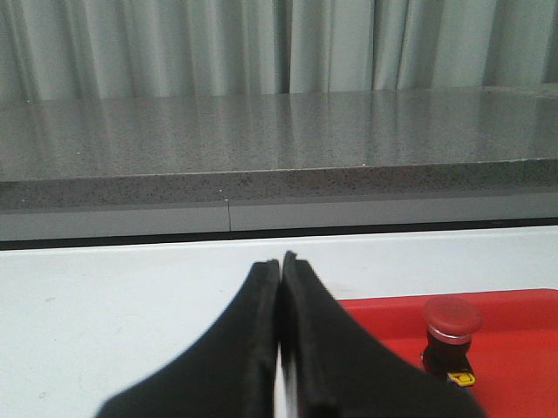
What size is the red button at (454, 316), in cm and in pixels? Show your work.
Actual size ≈ 3.6 cm
Edge pixels: (424, 316), (480, 316)
Size in the image = 480 - 424 = 56 px
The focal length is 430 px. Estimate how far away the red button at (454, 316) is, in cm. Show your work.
Distance = focal length × actual size / size in the image = 430 × 3.6 / 56 = 27.6 cm
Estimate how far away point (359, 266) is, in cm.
50.2
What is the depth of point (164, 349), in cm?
38.5
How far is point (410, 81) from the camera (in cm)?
103.4
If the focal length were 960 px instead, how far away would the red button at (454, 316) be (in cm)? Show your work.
Distance = focal length × actual size / size in the image = 960 × 3.6 / 56 = 61.7 cm
